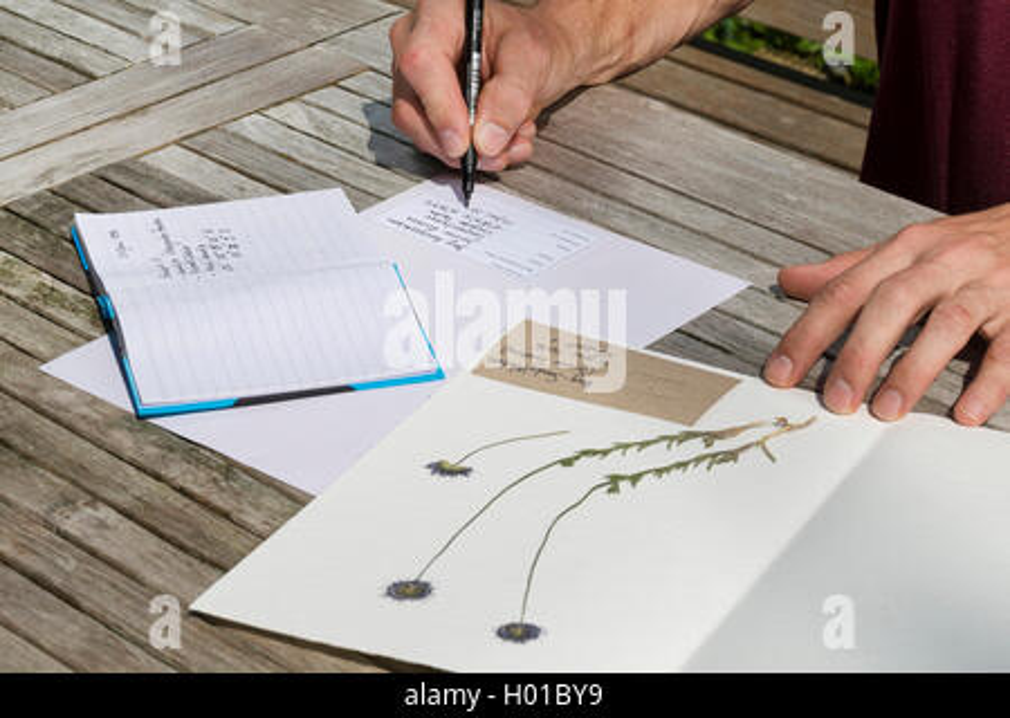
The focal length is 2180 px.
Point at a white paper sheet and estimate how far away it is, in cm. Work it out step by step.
Location: (454, 337)
Endpoints: (50, 371), (744, 283)
Size in pixels = sqrt((744 - 50)^2 + (371 - 283)^2) = 700 px
Actual size ≈ 35.7 cm
Depth = focal length * actual size / size in pixels = 2180 * 35.7 / 700 = 111.2 cm
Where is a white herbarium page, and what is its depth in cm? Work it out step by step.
Location: (584, 564)
Endpoints: (194, 604), (874, 443)
Size in pixels = sqrt((874 - 194)^2 + (604 - 443)^2) = 699 px
Actual size ≈ 30.3 cm
Depth = focal length * actual size / size in pixels = 2180 * 30.3 / 699 = 94.5 cm
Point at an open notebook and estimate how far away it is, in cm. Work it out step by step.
Location: (250, 304)
Endpoints: (93, 286), (420, 326)
Size in pixels = sqrt((420 - 93)^2 + (326 - 286)^2) = 329 px
Actual size ≈ 16.6 cm
Depth = focal length * actual size / size in pixels = 2180 * 16.6 / 329 = 110.0 cm
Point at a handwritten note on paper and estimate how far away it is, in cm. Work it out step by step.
Location: (488, 227)
Endpoints: (382, 207), (589, 245)
Size in pixels = sqrt((589 - 382)^2 + (245 - 207)^2) = 210 px
Actual size ≈ 11.6 cm
Depth = focal length * actual size / size in pixels = 2180 * 11.6 / 210 = 120.4 cm
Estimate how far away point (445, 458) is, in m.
1.000
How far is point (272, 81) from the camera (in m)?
1.360
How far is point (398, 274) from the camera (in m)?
1.137
